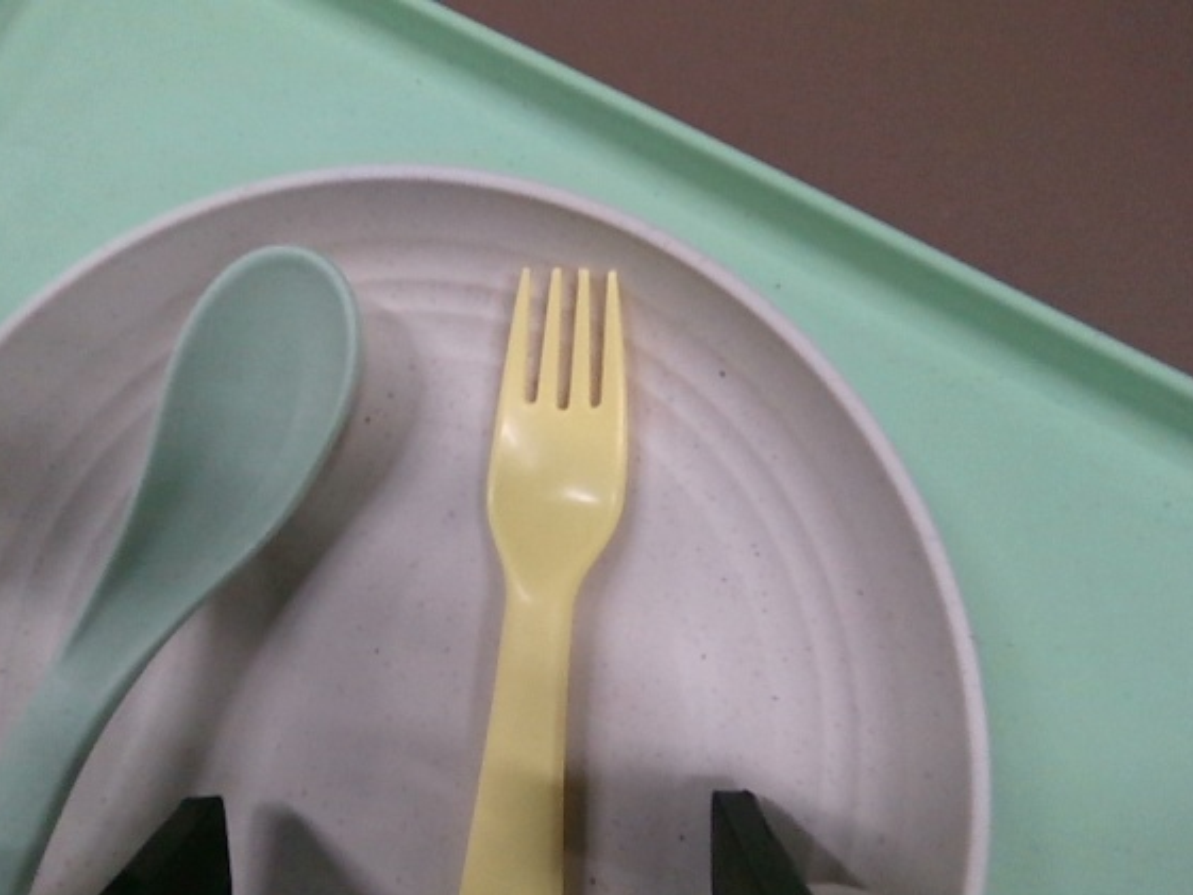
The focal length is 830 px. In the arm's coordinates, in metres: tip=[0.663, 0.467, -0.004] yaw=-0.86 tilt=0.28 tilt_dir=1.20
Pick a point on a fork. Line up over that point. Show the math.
Fork: pixel (556, 468)
Going straight down, the gripper lands at: (471, 813)
Error right in the image: about 0.019 m
Error up in the image: about 0.065 m
Image right, in the arm's axes = (cos(yaw), sin(yaw)) = (cos(-0.86), sin(-0.86)) = (0.652, -0.758)
Image up, in the arm's axes = (-sin(yaw), cos(yaw)) = (0.758, 0.652)
Move = error right * image right + error up * image up = 0.019 * (0.652, -0.758) + 0.065 * (0.758, 0.652) = (0.062, 0.028) m
Goal = tip + move = (0.663, 0.467) + (0.062, 0.028) = (0.725, 0.495) m
Length of the move = sqrt(0.062^2 + 0.028^2) = 0.068 m
Lined up to begin with (within 0.02 m)? 0.068 >= 0.02, so no
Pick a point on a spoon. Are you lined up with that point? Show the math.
Spoon: pixel (262, 373)
Going straight down, the gripper lands at: (471, 813)
Error right in the image: about -0.032 m
Error up in the image: about 0.083 m
Image right, in the arm's axes = (cos(yaw), sin(yaw)) = (cos(-0.86), sin(-0.86)) = (0.652, -0.758)
Image up, in the arm's axes = (-sin(yaw), cos(yaw)) = (0.758, 0.652)
Move = error right * image right + error up * image up = -0.032 * (0.652, -0.758) + 0.083 * (0.758, 0.652) = (0.042, 0.078) m
Goal = tip + move = (0.663, 0.467) + (0.042, 0.078) = (0.705, 0.545) m
Length of the move = sqrt(0.042^2 + 0.078^2) = 0.089 m
Lined up (within 0.02 m)? 0.089 >= 0.02, so no
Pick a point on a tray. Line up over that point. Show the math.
Tray: pixel (18, 132)
Going straight down, the gripper lands at: (471, 813)
Error right in the image: about -0.103 m
Error up in the image: about 0.151 m
Image right, in the arm's axes = (cos(yaw), sin(yaw)) = (cos(-0.86), sin(-0.86)) = (0.652, -0.758)
Image up, in the arm's axes = (-sin(yaw), cos(yaw)) = (0.758, 0.652)
Move = error right * image right + error up * image up = -0.103 * (0.652, -0.758) + 0.151 * (0.758, 0.652) = (0.047, 0.177) m
Goal = tip + move = (0.663, 0.467) + (0.047, 0.177) = (0.710, 0.644) m
Length of the move = sqrt(0.047^2 + 0.177^2) = 0.183 m
Lined up to begin with (within 0.02 m)? 0.183 >= 0.02, so no
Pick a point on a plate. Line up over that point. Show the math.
Plate: pixel (773, 638)
Going straight down, the gripper lands at: (471, 813)
Error right in the image: about 0.059 m
Error up in the image: about 0.033 m
Image right, in the arm's axes = (cos(yaw), sin(yaw)) = (cos(-0.86), sin(-0.86)) = (0.652, -0.758)
Image up, in the arm's axes = (-sin(yaw), cos(yaw)) = (0.758, 0.652)
Move = error right * image right + error up * image up = 0.059 * (0.652, -0.758) + 0.033 * (0.758, 0.652) = (0.063, -0.023) m
Goal = tip + move = (0.663, 0.467) + (0.063, -0.023) = (0.726, 0.444) m
Length of the move = sqrt(0.063^2 + (-0.023)^2) = 0.067 m
Lined up to begin with (within 0.02 m)? 0.067 >= 0.02, so no
